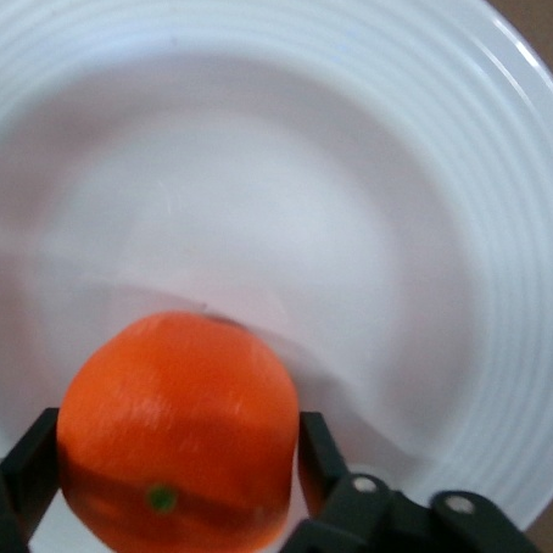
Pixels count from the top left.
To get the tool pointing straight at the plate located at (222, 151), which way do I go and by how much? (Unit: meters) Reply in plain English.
0.013 m right and 0.098 m up in the gripper's own frame.
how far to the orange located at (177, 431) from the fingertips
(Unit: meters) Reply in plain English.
The orange located at (177, 431) is 0.049 m away.
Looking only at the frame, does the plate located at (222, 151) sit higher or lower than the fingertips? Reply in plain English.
In the frame, the plate located at (222, 151) appears higher than the fingertips.
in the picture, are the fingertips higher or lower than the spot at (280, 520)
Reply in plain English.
The fingertips are higher in the picture.
